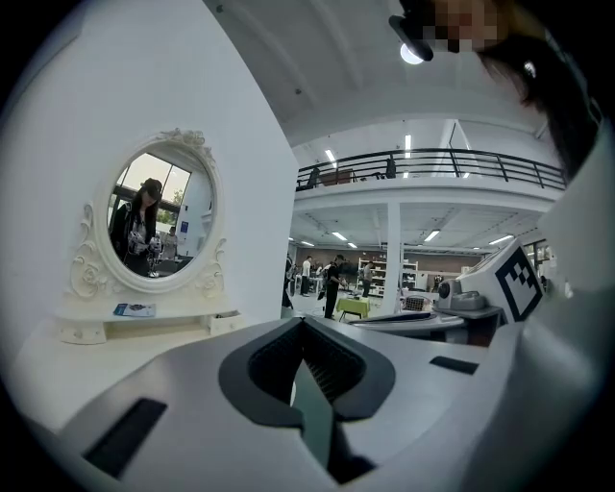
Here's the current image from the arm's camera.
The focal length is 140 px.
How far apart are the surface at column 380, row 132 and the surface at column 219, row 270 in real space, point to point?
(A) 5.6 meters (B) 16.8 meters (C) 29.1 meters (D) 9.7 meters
(A)
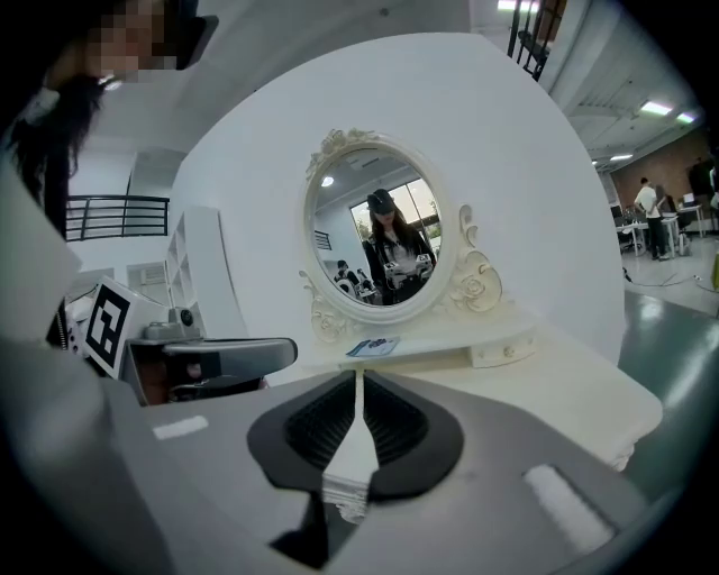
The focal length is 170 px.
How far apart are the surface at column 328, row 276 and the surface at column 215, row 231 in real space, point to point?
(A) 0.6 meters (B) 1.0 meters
(B)
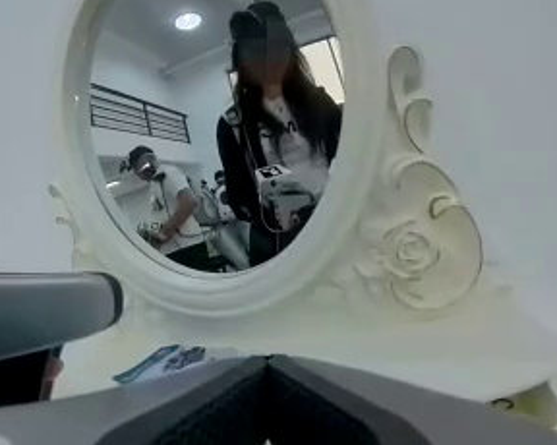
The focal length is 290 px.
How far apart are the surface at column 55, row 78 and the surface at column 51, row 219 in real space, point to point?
0.3 meters.
